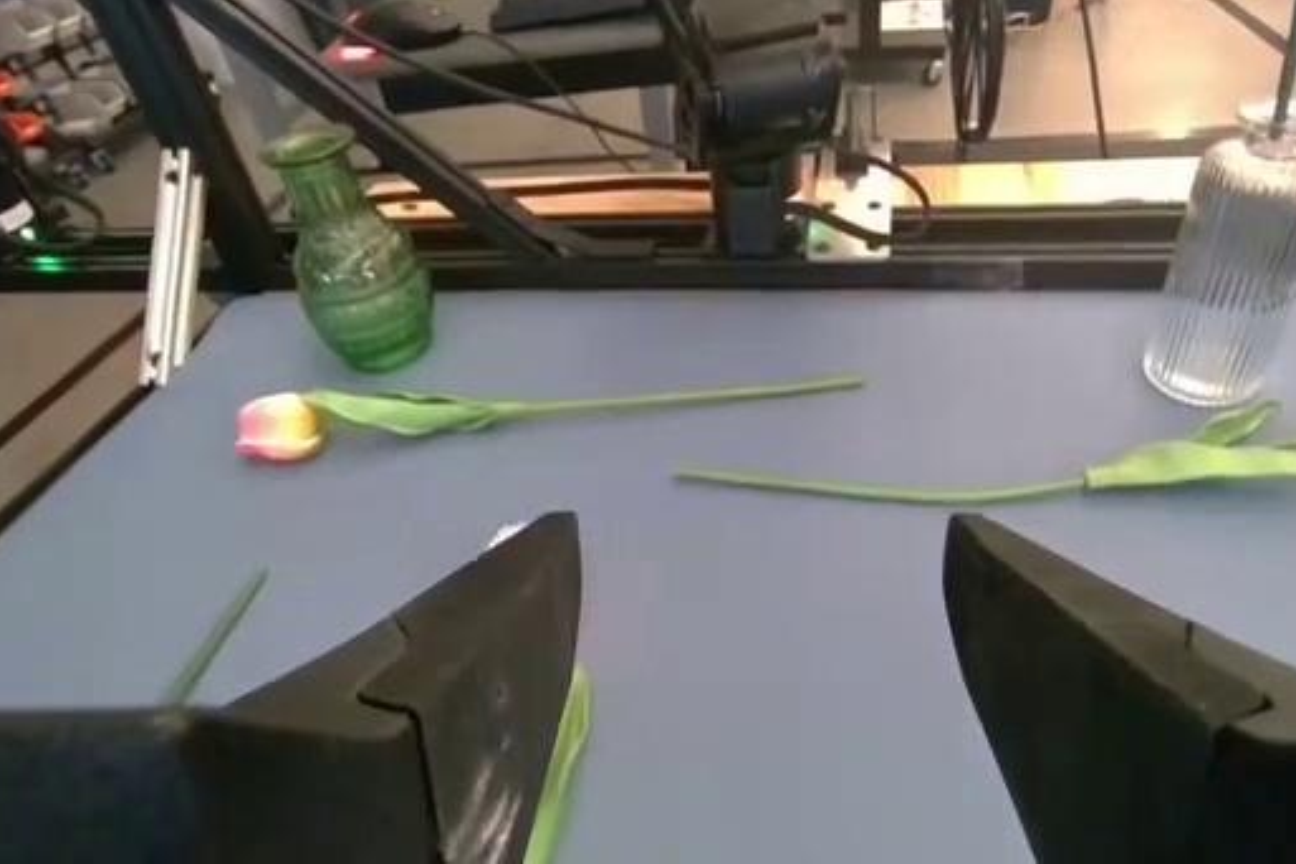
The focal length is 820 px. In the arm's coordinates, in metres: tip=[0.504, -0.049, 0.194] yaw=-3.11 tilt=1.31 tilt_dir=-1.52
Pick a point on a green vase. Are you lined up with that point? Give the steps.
Green vase: pixel (362, 279)
Spot straight below the gripper: below the picture
Error right in the picture ≈ -0.204 m
Error up in the picture ≈ 0.335 m
Picture right, in the arm's axes = (cos(yaw), sin(yaw)) = (cos(-3.11), sin(-3.11)) = (-1.000, -0.032)
Picture up, in the arm's axes = (-sin(yaw), cos(yaw)) = (0.032, -1.000)
Move = error right × picture right + error up × picture up = -0.204 × (-1.000, -0.032) + 0.335 × (0.032, -1.000) = (0.215, -0.328) m
Target = tip + move = (0.504, -0.049) + (0.215, -0.328) = (0.719, -0.377) m
Length of the move = √(0.215² + (-0.328)²) = 0.392 m
Lined up (within 0.02 m)? 0.392 ≥ 0.02, so no
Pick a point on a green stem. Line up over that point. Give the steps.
Green stem: pixel (693, 473)
Spot straight below the gripper: below the picture
Error right in the picture ≈ -0.025 m
Error up in the picture ≈ 0.225 m
Picture right, in the arm's axes = (cos(yaw), sin(yaw)) = (cos(-3.11), sin(-3.11)) = (-1.000, -0.032)
Picture up, in the arm's axes = (-sin(yaw), cos(yaw)) = (0.032, -1.000)
Move = error right × picture right + error up × picture up = -0.025 × (-1.000, -0.032) + 0.225 × (0.032, -1.000) = (0.032, -0.224) m
Target = tip + move = (0.504, -0.049) + (0.032, -0.224) = (0.536, -0.273) m
Length of the move = √(0.032² + (-0.224)²) = 0.226 m
Lined up already (within 0.02 m)? 0.226 ≥ 0.02, so no
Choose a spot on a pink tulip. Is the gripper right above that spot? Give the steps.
Pink tulip: pixel (279, 420)
Spot straight below the gripper: below the picture
Error right in the picture ≈ -0.238 m
Error up in the picture ≈ 0.263 m
Picture right, in the arm's axes = (cos(yaw), sin(yaw)) = (cos(-3.11), sin(-3.11)) = (-1.000, -0.032)
Picture up, in the arm's axes = (-sin(yaw), cos(yaw)) = (0.032, -1.000)
Move = error right × picture right + error up × picture up = -0.238 × (-1.000, -0.032) + 0.263 × (0.032, -1.000) = (0.246, -0.255) m
Target = tip + move = (0.504, -0.049) + (0.246, -0.255) = (0.750, -0.304) m
Length of the move = √(0.246² + (-0.255)²) = 0.354 m
Lined up (within 0.02 m)? 0.354 ≥ 0.02, so no
